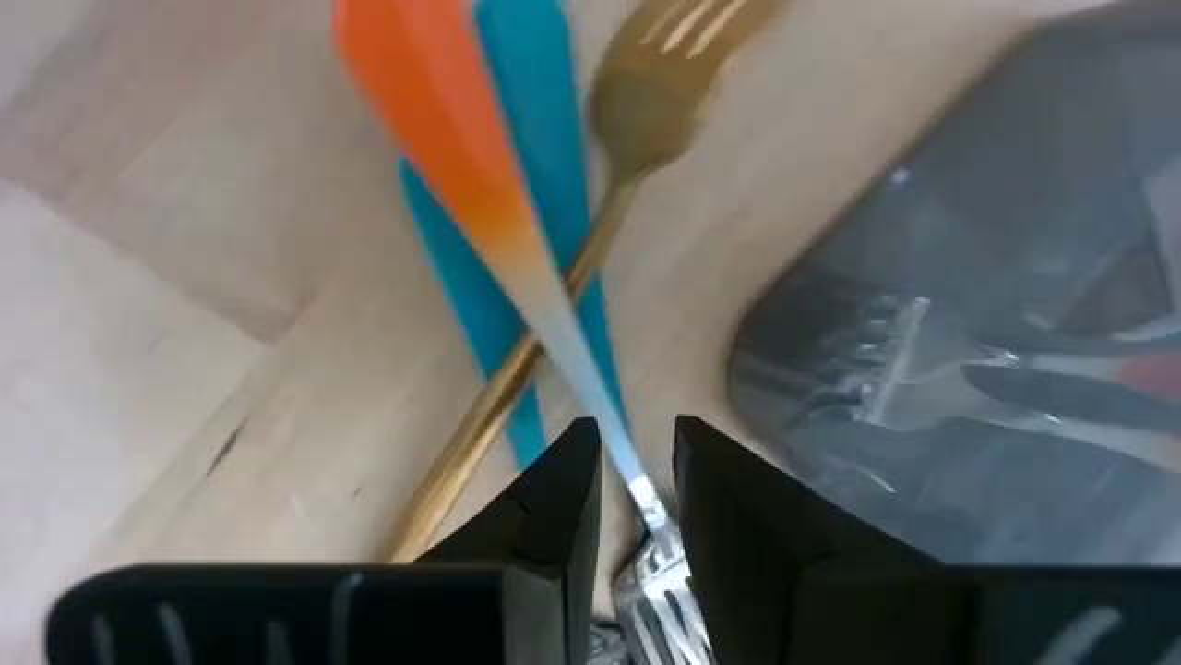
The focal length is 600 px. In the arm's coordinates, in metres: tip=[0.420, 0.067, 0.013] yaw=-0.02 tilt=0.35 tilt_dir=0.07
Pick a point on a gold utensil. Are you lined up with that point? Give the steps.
Gold utensil: at (674, 43)
Where the gripper would land: (608, 399)
Offset right in the image ≈ 0.011 m
Offset up in the image ≈ 0.067 m
Image right, in the arm's axes = (cos(yaw), sin(yaw)) = (cos(-0.02), sin(-0.02)) = (1.000, -0.020)
Image up, in the arm's axes = (-sin(yaw), cos(yaw)) = (0.020, 1.000)
Move = offset right · image right + offset up · image up = 0.011 · (1.000, -0.020) + 0.067 · (0.020, 1.000) = (0.012, 0.067) m
Goal = tip + move = (0.420, 0.067) + (0.012, 0.067) = (0.432, 0.134) m
Length of the move = √(0.012² + 0.067²) = 0.068 m
Lined up (within 0.02 m)? 0.068 ≥ 0.02, so no
